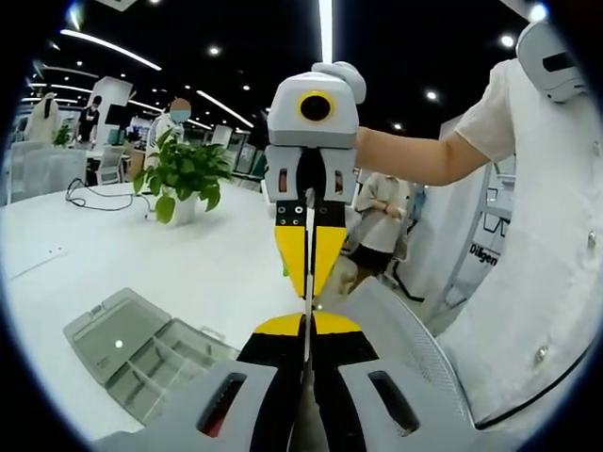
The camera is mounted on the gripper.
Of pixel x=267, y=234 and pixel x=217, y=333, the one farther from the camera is pixel x=267, y=234.
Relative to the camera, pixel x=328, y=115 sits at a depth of 13.5 centimetres.
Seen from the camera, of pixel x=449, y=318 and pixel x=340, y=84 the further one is pixel x=449, y=318.
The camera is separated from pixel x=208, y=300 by 32.3 centimetres.
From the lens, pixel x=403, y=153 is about 26.6 centimetres away.
